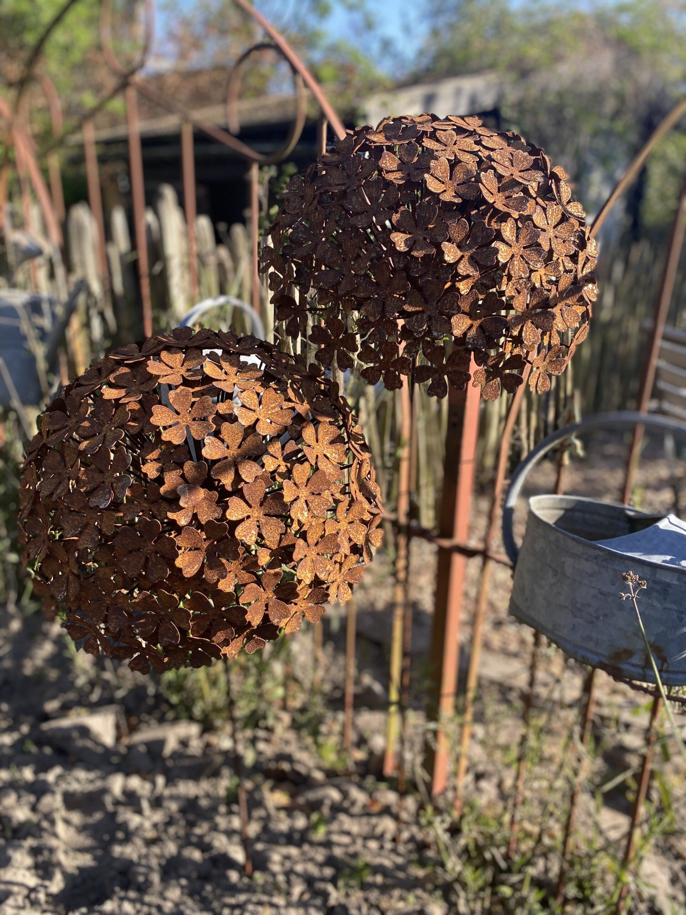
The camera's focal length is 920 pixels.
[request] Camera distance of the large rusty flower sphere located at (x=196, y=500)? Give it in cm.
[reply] about 59.5 cm
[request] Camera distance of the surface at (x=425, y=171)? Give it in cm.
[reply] about 61.5 cm
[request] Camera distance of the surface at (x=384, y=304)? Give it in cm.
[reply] about 62.1 cm
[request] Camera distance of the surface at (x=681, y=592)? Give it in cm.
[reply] about 61.7 cm
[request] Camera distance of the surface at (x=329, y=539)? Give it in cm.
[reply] about 61.3 cm
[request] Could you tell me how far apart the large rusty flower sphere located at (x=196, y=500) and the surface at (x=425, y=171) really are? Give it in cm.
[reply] about 26.6 cm
